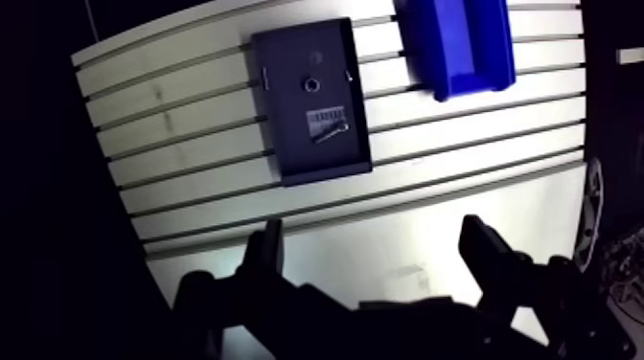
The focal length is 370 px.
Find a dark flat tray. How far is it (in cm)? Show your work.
Pixel: (287, 104)
Edge pixels: (296, 25), (322, 180)
Apparent size = sqrt((322 - 296)^2 + (180 - 25)^2) = 157 px
Real size: about 21.0 cm
Depth = focal length * real size / apparent size = 370 * 21.0 / 157 = 49.5 cm
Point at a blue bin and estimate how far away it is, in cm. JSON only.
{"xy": [461, 49], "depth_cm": 46.1}
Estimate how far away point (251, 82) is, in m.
0.482
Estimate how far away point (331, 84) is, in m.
0.474
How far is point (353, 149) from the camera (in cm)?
51.0
